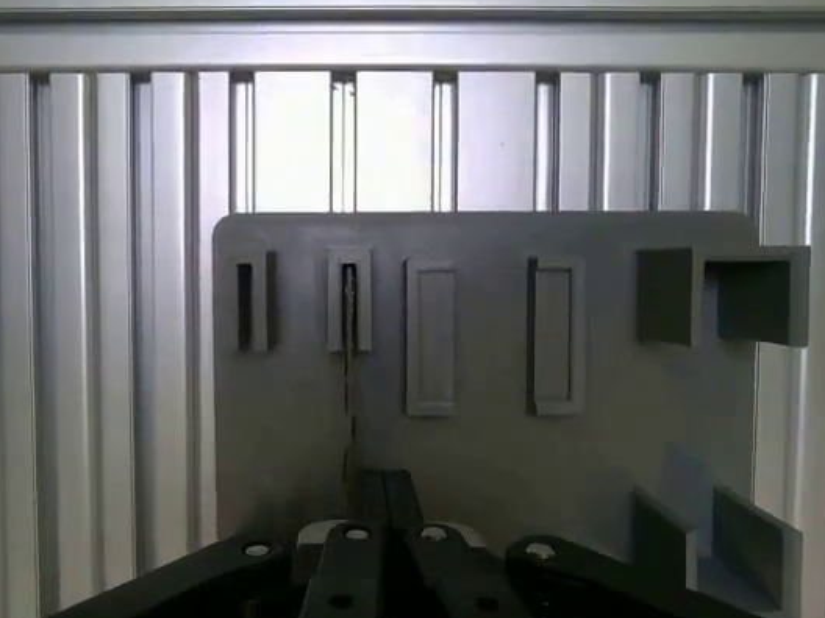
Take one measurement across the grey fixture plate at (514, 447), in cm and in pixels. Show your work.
Real span ~ 20.7 cm
Opposite edges: (216, 385), (752, 385)
Apparent span = 752 - 216 = 536 px
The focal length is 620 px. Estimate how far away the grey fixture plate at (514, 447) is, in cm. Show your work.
Distance = focal length * real span / apparent span = 620 * 20.7 / 536 = 23.9 cm
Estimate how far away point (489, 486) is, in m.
0.24
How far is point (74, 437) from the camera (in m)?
0.24
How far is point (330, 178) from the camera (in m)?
0.24
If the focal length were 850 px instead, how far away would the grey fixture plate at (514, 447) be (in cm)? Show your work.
Distance = focal length * real span / apparent span = 850 * 20.7 / 536 = 32.8 cm
